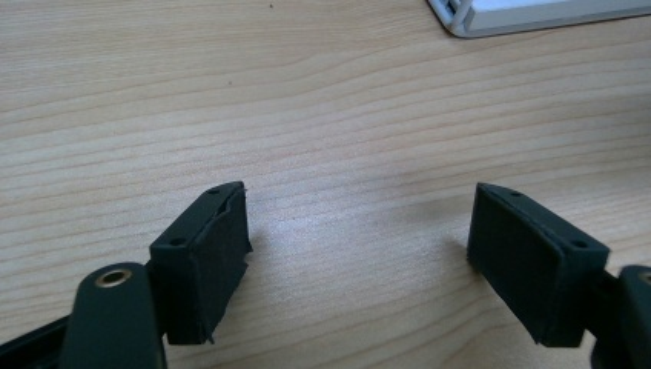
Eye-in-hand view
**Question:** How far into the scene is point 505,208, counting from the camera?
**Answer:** The depth is 78 millimeters.

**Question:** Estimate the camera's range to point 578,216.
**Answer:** Maybe 112 millimeters.

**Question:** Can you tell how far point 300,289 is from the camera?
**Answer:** Close to 100 millimeters.

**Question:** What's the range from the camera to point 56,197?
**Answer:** Depth: 115 millimeters.

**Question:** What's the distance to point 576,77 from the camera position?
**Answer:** The camera is 143 millimeters from point 576,77.

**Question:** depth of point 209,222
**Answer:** Maybe 70 millimeters.

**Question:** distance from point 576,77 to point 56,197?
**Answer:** I'd say 211 millimeters.

